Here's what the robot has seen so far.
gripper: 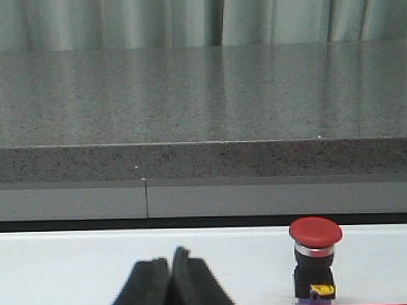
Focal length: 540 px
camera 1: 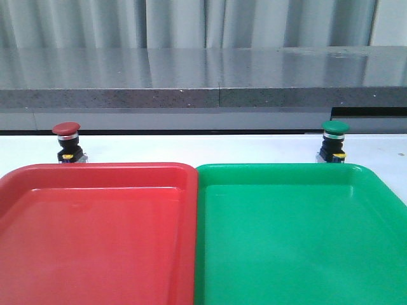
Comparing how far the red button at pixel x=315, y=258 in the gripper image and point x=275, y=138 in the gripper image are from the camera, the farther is point x=275, y=138 in the gripper image.
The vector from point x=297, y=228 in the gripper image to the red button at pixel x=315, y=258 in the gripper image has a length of 2.5 centimeters.
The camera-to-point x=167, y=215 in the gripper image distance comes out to 58.0 centimeters.
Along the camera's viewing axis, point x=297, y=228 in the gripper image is 40.9 centimeters out.
